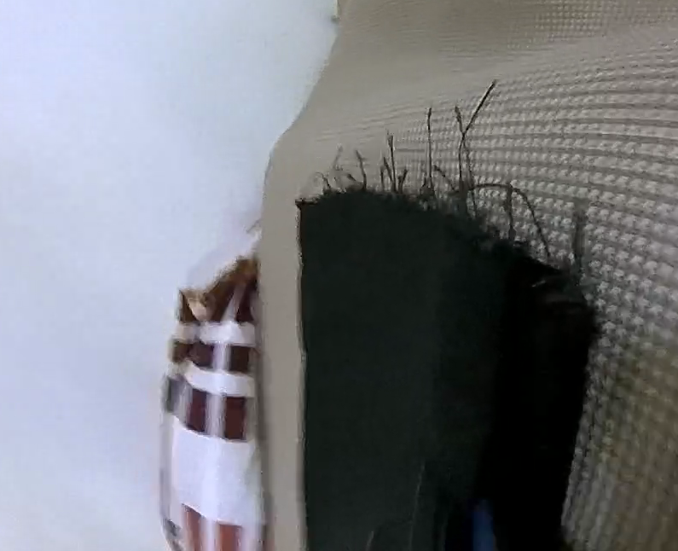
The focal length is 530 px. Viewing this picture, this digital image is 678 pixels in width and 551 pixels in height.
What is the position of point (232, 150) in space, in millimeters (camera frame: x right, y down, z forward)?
(-151, -171, 706)

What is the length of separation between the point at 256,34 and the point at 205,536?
662 millimetres

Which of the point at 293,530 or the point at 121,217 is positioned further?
the point at 121,217

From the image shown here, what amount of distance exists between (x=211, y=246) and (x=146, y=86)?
9.59 inches

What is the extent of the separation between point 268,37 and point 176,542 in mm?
782

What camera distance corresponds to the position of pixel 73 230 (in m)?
0.682

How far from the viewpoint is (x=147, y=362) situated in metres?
0.738

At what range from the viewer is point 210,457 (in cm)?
60.5

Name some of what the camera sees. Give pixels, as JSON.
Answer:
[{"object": "pants", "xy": [407, 376]}]

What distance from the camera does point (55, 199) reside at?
66.6 cm

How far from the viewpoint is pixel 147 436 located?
2.480 feet

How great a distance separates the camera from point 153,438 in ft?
2.489

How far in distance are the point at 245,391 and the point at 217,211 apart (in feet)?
0.847

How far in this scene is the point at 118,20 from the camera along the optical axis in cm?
63.2

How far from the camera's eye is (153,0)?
634mm

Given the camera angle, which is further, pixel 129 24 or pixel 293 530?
pixel 129 24

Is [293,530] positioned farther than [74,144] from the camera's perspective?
No

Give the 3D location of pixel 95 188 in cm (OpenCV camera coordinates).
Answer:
(-34.4, -12.5, 67.8)
